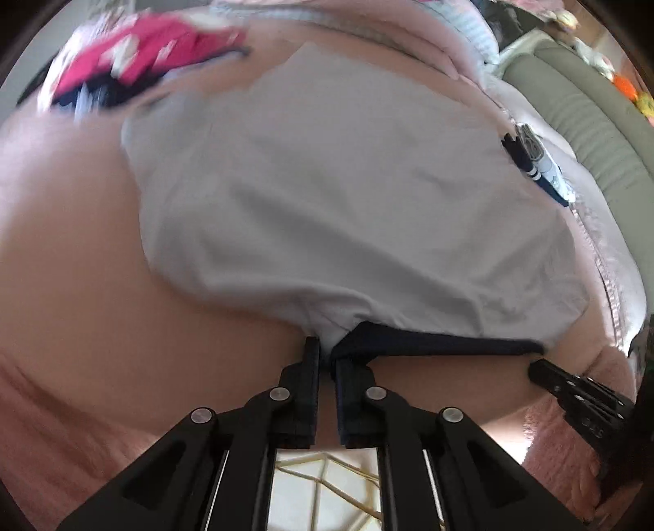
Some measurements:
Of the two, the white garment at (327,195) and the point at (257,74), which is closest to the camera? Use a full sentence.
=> Between the white garment at (327,195) and the point at (257,74), the one closer to the camera is the white garment at (327,195).
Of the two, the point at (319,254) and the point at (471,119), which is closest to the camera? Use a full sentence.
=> Between the point at (319,254) and the point at (471,119), the one closer to the camera is the point at (319,254).
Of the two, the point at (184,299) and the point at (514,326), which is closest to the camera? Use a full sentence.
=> Between the point at (184,299) and the point at (514,326), the one closer to the camera is the point at (184,299).
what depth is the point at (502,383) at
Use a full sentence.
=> From the lens, the point at (502,383) is about 15.0 cm away.
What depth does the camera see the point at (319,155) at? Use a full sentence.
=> The z-distance from the camera to the point at (319,155) is 18.6 cm.
